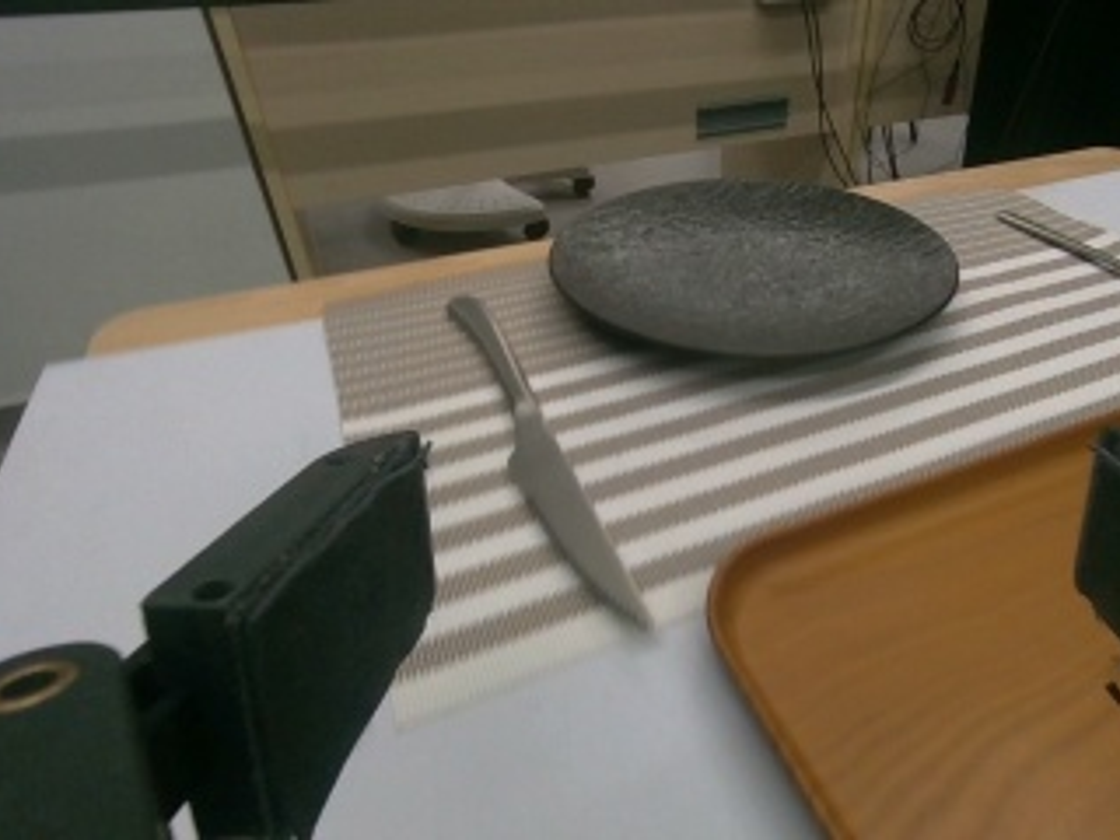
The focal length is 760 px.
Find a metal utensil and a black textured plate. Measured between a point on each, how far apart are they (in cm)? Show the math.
Metal utensil: at (544, 477), depth ≈ 27.8 cm
Black textured plate: at (775, 271), depth ≈ 40.6 cm
Gap in the image plane ≈ 14.2 cm
Depth gap = 40.6 − 27.8 = 12.8 cm
Distance = √(gap in the image plane² + depth gap²) = √(14.2² + 12.8²) = 19.1 cm
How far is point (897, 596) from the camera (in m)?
0.234
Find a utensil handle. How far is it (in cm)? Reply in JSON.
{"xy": [467, 306], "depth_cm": 37.8}
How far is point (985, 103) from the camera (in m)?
1.447
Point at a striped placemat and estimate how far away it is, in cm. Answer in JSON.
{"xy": [719, 446], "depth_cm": 29.6}
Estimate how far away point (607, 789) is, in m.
0.188
